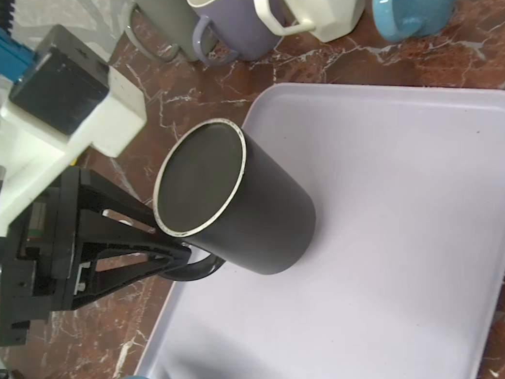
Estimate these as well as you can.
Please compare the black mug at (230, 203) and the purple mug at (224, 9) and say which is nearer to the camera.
The black mug
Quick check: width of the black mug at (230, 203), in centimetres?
7.2 centimetres
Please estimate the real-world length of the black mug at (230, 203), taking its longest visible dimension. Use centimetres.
12.0 centimetres
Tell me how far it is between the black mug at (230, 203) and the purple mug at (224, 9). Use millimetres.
254 millimetres
